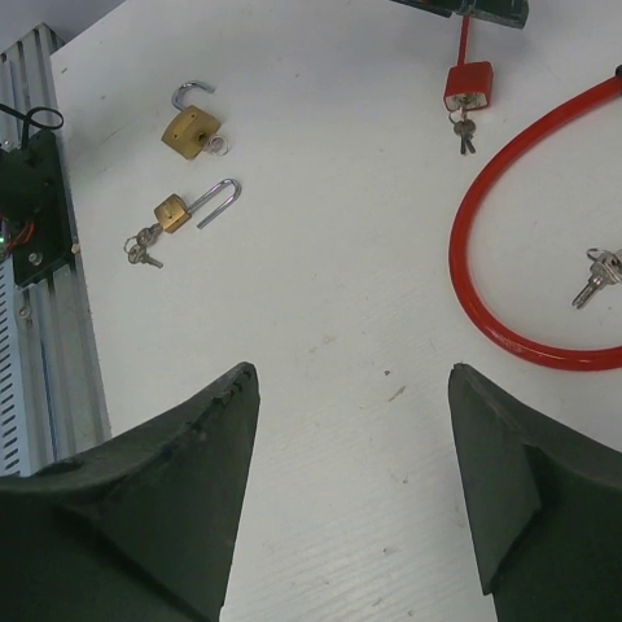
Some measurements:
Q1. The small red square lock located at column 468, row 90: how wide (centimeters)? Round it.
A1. I'd put it at 3 cm.

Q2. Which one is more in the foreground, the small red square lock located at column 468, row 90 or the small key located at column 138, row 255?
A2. The small red square lock is nearer the lens.

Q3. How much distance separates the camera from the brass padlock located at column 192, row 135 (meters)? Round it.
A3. It's about 0.48 m away.

